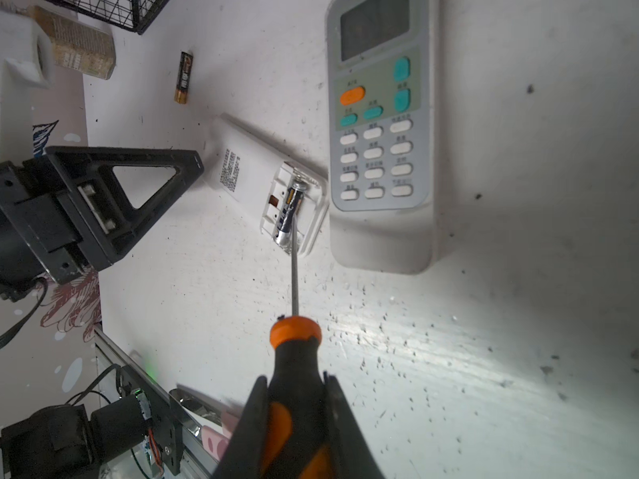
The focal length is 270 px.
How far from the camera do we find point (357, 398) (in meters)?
0.170

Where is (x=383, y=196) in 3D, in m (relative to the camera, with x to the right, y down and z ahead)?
(0.030, -0.020, 0.133)

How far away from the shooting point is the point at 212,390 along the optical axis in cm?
27.5

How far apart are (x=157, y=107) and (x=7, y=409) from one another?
0.627 metres

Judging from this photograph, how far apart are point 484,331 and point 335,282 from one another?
0.079m

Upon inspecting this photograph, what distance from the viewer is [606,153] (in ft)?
0.331

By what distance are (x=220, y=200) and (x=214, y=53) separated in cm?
12.1

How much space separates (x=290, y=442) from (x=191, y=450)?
34.7 cm

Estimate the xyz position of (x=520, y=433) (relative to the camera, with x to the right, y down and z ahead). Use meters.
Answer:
(0.085, 0.077, 0.123)

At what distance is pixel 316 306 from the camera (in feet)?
0.602

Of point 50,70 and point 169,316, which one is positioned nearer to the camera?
point 50,70

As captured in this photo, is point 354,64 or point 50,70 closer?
point 354,64

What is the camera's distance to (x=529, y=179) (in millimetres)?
113

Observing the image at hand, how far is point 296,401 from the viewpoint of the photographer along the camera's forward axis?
0.077 m

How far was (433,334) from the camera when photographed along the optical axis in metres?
0.140

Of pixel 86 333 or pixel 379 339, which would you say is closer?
pixel 379 339

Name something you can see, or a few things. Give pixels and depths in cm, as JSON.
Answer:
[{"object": "orange-and-black screwdriver", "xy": [295, 332], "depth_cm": 9.8}, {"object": "white remote control", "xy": [246, 170], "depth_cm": 18.9}, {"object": "batteries", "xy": [288, 207], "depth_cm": 17.5}]

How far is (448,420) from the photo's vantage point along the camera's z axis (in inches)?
5.50
